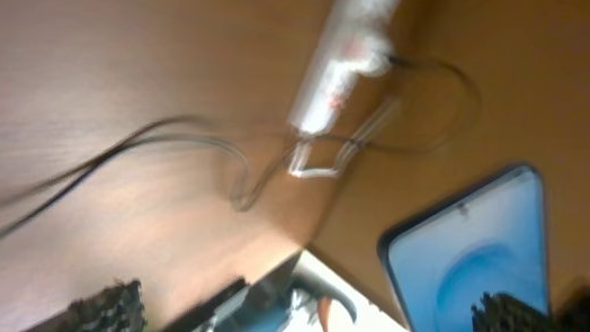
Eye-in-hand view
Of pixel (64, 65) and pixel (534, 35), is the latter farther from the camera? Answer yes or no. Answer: Yes
